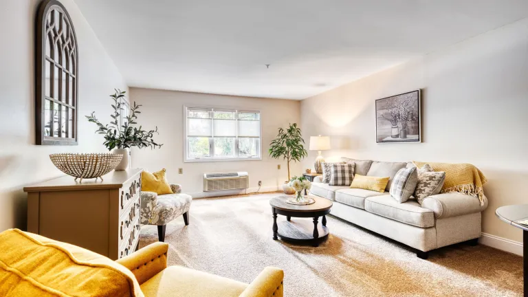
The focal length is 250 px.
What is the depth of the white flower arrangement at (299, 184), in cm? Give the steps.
Endpoints: (289, 183), (310, 183)
Actual span ~ 26.9 cm
Apparent span = 310 - 289 = 21 px
Distance = focal length * actual span / apparent span = 250 * 26.9 / 21 = 320.2 cm
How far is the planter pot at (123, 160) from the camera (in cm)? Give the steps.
Endpoints: (121, 148), (121, 170)
Actual span ~ 19.7 cm
Apparent span = 170 - 148 = 22 px
Distance = focal length * actual span / apparent span = 250 * 19.7 / 22 = 223.9 cm
